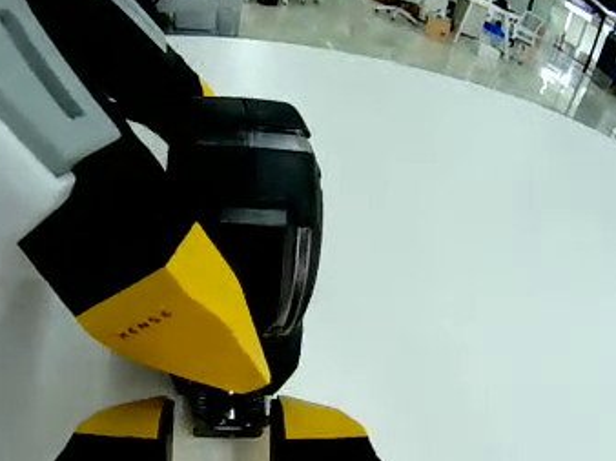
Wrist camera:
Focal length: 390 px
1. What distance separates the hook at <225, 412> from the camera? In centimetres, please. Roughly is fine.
11 centimetres
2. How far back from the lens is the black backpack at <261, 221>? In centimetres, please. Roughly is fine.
8 centimetres
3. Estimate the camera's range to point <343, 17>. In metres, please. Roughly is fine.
3.24 metres
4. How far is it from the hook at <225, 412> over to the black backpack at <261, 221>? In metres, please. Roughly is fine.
0.07 metres
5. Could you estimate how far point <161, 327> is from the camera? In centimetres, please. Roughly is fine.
7 centimetres
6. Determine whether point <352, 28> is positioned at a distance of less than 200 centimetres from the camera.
No
